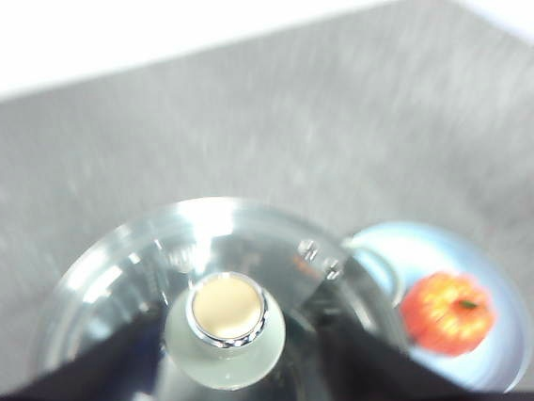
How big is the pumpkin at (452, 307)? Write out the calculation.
Physical size ≈ 8.6 cm
Opposite edges: (419, 344), (476, 282)
Size in pixels = √((476 - 419)² + (344 - 282)²) = 84 px
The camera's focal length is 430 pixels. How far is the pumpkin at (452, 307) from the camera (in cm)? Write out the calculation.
Depth = focal length · physical size / size in pixels = 430 · 8.6 / 84 = 44.0 cm
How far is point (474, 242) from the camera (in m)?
0.530
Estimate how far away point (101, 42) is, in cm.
65.4
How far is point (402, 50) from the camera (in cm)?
81.0
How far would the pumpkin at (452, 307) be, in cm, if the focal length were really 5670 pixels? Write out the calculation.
Depth = focal length · physical size / size in pixels = 5670 · 8.6 / 84 = 580.5 cm
